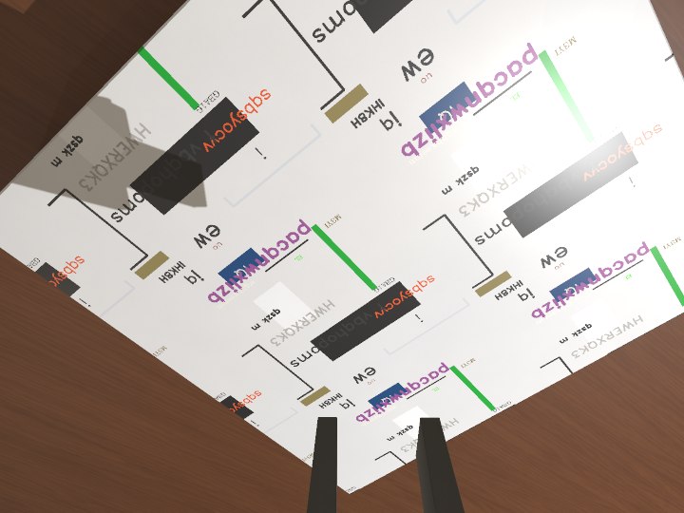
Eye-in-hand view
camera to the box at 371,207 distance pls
Around 21.7 centimeters

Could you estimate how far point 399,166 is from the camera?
Around 20.8 centimeters

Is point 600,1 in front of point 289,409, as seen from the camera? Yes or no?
Yes

